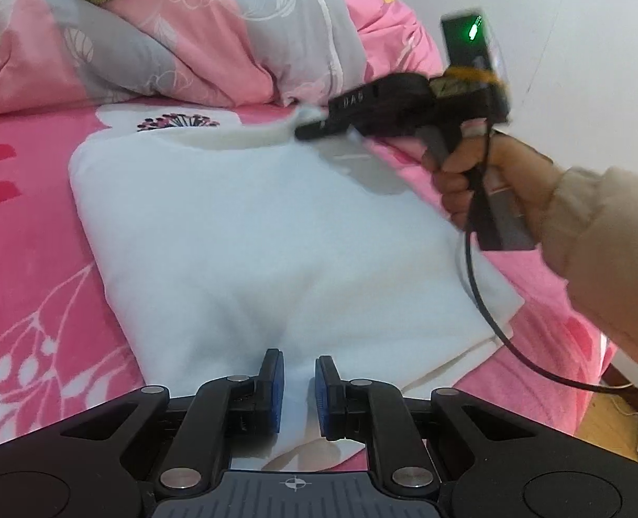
Of point (x=427, y=87) and point (x=54, y=275), the shallower in depth is point (x=54, y=275).
Of the garment seen at (x=274, y=242) and point (x=200, y=298), the shallower in depth is point (x=200, y=298).
Of point (x=327, y=262) and point (x=197, y=293), the shallower in depth is point (x=197, y=293).
Of point (x=149, y=436) and point (x=183, y=220), the shallower in depth is point (x=149, y=436).
